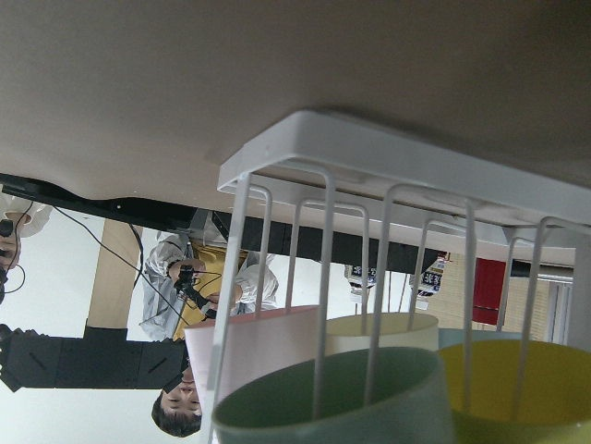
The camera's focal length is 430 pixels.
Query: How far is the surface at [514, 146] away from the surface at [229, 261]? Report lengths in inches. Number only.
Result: 4.6
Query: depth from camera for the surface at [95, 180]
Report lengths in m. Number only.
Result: 0.400
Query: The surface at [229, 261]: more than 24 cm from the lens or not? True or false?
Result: False.
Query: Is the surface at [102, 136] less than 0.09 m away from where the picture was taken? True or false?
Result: False.
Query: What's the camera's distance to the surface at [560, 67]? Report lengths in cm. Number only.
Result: 8.4
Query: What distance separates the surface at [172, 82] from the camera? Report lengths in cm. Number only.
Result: 12.5
